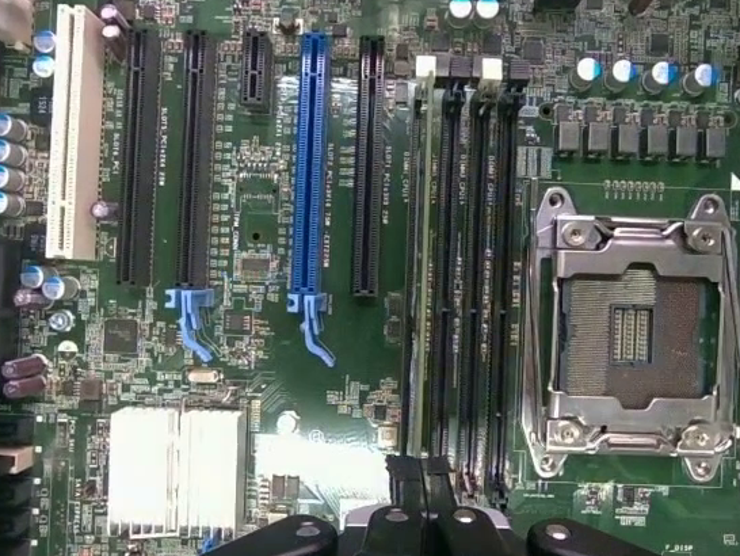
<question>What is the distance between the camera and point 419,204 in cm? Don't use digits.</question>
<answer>nineteen centimetres</answer>
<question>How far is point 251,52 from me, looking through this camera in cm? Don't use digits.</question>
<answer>eighteen centimetres</answer>
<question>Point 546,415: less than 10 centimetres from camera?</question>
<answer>nope</answer>
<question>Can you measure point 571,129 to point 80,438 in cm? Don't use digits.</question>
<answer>twenty-one centimetres</answer>
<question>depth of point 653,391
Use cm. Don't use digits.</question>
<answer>eighteen centimetres</answer>
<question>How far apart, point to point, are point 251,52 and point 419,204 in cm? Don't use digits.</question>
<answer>eight centimetres</answer>
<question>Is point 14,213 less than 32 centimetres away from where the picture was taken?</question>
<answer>yep</answer>
